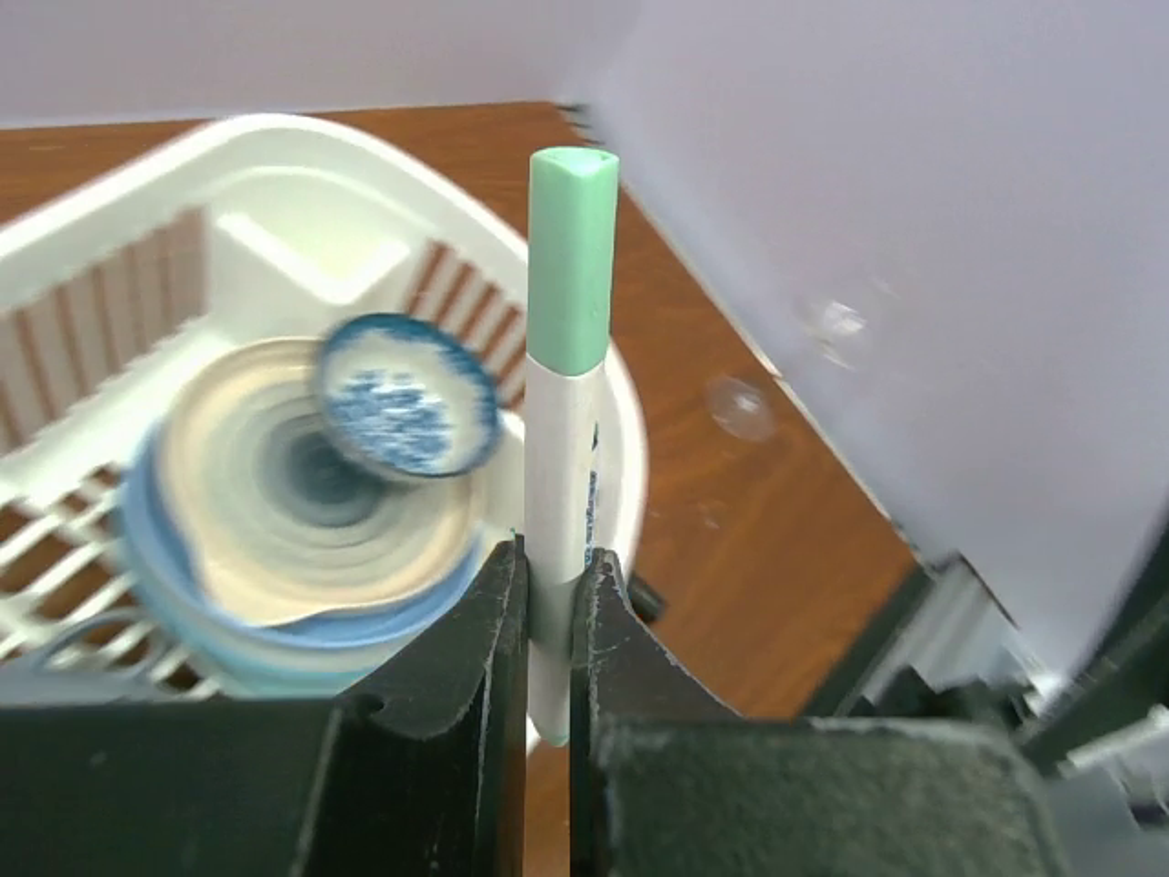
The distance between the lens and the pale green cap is 9 centimeters.
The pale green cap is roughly 1 centimeter across.
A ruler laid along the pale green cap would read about 3 centimeters.
